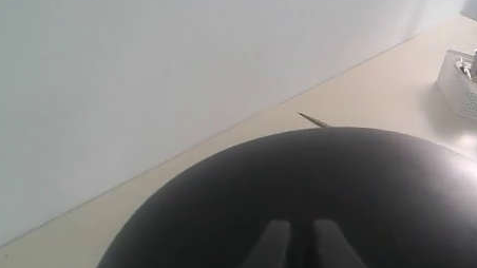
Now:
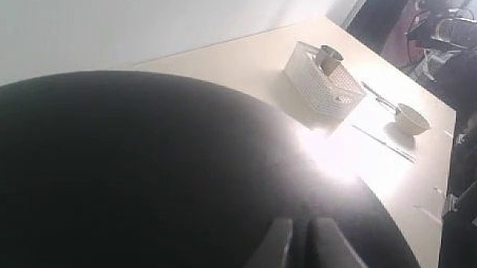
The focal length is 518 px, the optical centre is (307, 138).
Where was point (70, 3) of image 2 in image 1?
[227, 60]
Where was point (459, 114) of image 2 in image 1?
out of view
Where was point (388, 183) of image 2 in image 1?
out of view
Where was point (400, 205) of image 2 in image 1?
out of view
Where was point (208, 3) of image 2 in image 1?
[343, 30]
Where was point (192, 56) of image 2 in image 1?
[335, 83]
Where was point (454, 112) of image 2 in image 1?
out of view
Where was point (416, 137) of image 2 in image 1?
out of view
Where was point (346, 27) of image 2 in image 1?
out of view
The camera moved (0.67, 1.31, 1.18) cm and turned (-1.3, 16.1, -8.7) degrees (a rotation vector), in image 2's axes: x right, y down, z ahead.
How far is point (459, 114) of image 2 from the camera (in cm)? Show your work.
Same point in image 1: out of view, so can't triangulate
Estimated depth ≈ 180.6 cm
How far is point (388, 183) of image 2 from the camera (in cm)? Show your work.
Same point in image 1: out of view, so can't triangulate
Estimated depth ≈ 108.3 cm
